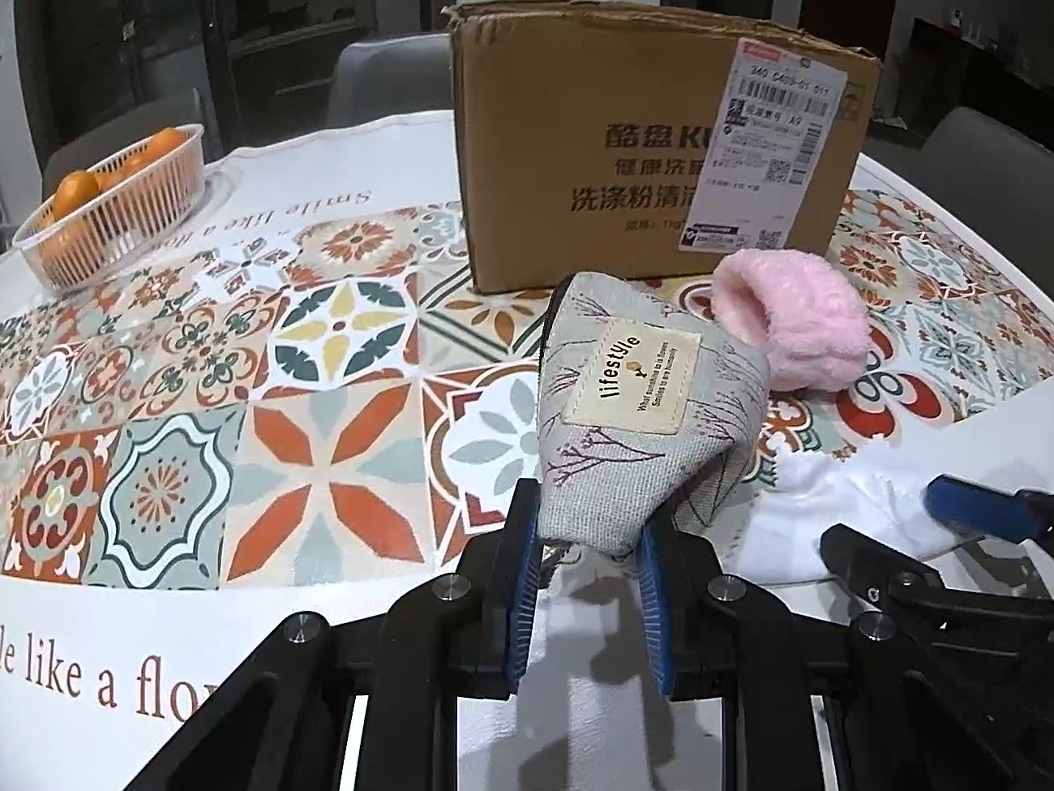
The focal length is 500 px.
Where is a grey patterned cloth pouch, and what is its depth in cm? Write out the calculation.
Pixel: (649, 397)
Edge pixels: (539, 398), (753, 452)
Apparent span = √((753 − 539)² + (452 − 398)²) = 221 px
Physical span ≈ 5.8 cm
Distance from the camera = focal length × physical span ÷ apparent span = 500 × 5.8 ÷ 221 = 13.1 cm
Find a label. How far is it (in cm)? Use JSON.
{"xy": [780, 100], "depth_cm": 21.7}
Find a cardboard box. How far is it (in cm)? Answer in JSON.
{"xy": [568, 92], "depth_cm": 19.7}
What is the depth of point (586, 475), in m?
0.111
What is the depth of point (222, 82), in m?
1.010
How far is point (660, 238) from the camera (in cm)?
26.6
